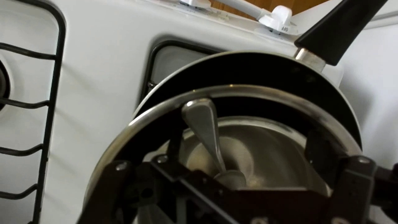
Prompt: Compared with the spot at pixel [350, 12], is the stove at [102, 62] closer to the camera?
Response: No.

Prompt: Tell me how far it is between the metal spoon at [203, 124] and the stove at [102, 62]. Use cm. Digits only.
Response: 18.0

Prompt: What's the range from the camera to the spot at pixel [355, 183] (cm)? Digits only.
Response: 9.0

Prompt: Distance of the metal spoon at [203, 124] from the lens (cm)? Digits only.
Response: 15.7

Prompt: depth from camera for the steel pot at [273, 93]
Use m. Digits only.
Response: 0.147

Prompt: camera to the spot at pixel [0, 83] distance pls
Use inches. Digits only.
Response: 11.9

